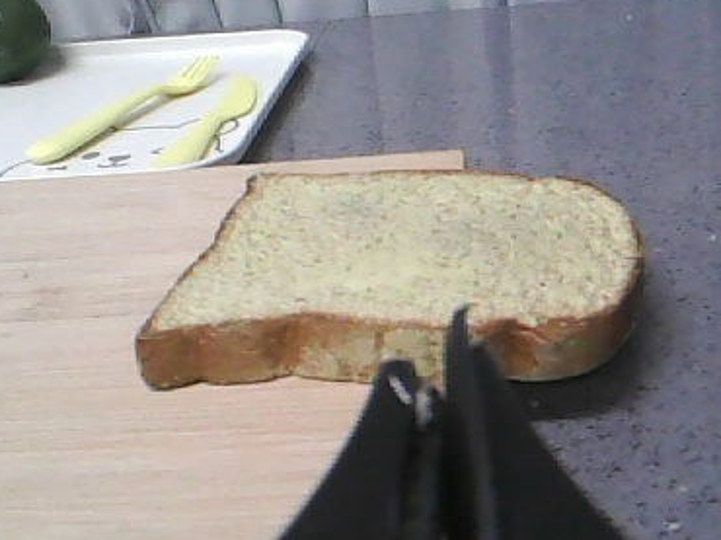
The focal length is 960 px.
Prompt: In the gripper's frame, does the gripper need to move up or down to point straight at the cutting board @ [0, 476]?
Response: Down.

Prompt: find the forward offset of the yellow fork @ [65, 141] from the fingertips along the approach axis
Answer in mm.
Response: Roughly 383 mm.

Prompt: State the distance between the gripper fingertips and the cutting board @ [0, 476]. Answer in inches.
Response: Roughly 6.9 in.

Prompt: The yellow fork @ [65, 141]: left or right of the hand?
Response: Left.

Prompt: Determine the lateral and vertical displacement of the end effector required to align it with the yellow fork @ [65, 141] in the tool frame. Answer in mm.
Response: Left by 194 mm, down by 95 mm.

